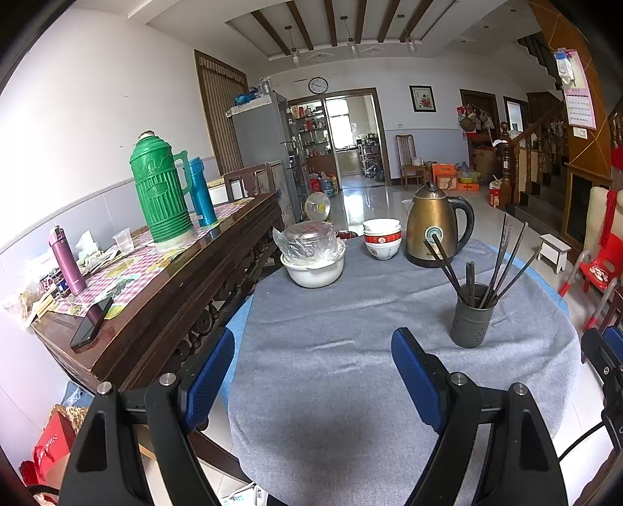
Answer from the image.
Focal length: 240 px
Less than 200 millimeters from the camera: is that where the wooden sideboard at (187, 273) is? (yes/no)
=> No.
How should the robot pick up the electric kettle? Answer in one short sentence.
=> Grip it by its black handle and keep it upright in case there is hot water inside.
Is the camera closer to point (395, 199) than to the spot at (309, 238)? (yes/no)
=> No.
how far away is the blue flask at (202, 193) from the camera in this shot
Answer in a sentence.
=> The blue flask at (202, 193) has a depth from the camera of 694 millimeters.
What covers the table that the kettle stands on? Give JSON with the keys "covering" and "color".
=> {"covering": "tablecloth", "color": "grey"}
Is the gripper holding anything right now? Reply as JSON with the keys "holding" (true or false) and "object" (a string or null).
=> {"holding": false, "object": null}
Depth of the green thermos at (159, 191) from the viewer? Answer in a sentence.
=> The camera is separated from the green thermos at (159, 191) by 505 millimeters.
